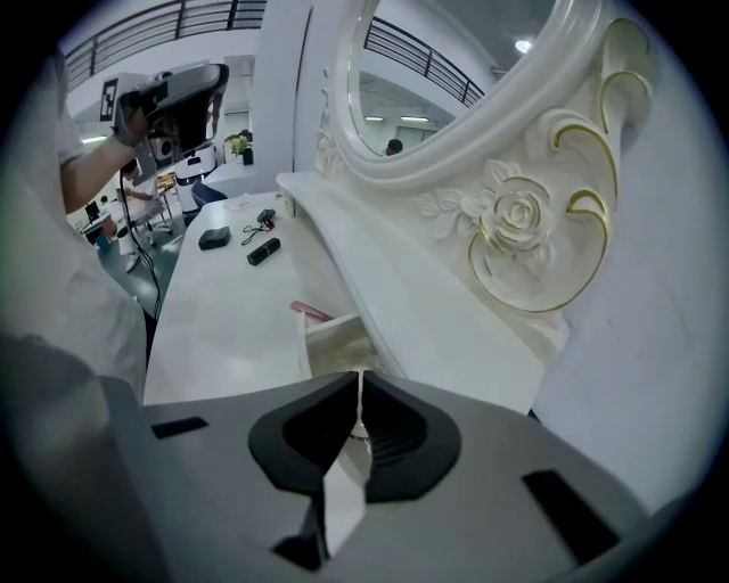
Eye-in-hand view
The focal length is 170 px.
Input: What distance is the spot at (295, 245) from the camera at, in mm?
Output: 347
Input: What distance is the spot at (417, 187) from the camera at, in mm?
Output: 206
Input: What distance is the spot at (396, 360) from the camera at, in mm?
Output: 125
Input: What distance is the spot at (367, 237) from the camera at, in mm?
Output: 235
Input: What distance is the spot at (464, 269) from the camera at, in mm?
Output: 188
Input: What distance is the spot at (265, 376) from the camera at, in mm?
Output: 171
